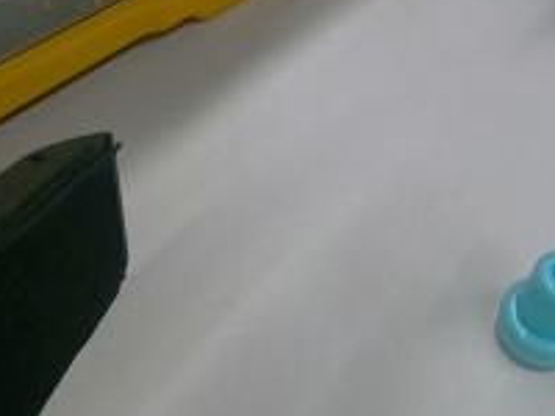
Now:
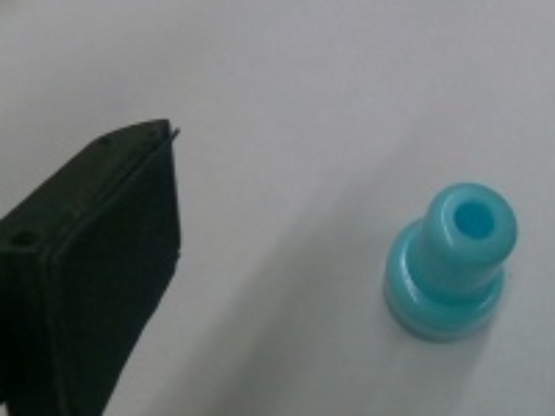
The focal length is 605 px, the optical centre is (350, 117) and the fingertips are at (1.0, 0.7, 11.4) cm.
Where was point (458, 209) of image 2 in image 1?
out of view
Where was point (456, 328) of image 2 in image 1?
[553, 358]
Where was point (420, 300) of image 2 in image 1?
[526, 335]
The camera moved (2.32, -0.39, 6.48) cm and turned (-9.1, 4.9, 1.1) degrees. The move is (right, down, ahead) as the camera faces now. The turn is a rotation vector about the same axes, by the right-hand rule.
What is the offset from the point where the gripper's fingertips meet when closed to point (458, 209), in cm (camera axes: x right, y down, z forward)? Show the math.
In image 1: out of view, so can't triangulate
Estimated depth ≈ 11.6 cm
Right of the camera = (x − centre x) × depth / focal length = (458 − 350) × 11.6 / 605 = 2.1 cm
Down from the camera = (y − centre y) × depth / focal length = (209 − 117) × 11.6 / 605 = 1.8 cm
Offset = (right, down, depth) − fingertips = (2.1, 1.8, 11.6) − (1.0, 0.7, 11.4) = (1.1, 1.1, 0.2) cm
Between the fingers? maybe
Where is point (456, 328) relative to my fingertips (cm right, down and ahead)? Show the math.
In image 1: (553, 358)
Lens distortion: small
Corrected for the turn = (553, 358) rotated by (9.1, -4.9, -1.1) degrees = (492, 245)
Disparity in y = 245 − 328 = -83 px
Pixels from centre = 245 − 117 = 128 px
Depth = (focal length × move down − pixels from centre × move ahead) / disparity = (605 × (-0.39) − 128 × 6.48) / (-83) = (-235.95 − 829.44) / (-83) = -1065.39 / (-83) = 12.8 cm
Right of the camera = (x − centre x) × depth / focal length = (456 − 350) × 12.8 / 605 = 2.2 cm
Down from the camera = (y − centre y) × depth / focal length = (328 − 117) × 12.8 / 605 = 4.5 cm
Offset = (right, down, depth) − fingertips = (2.2, 4.5, 12.8) − (1.0, 0.7, 11.4) = (1.2, 3.8, 1.4) cm
Between the fingers? no
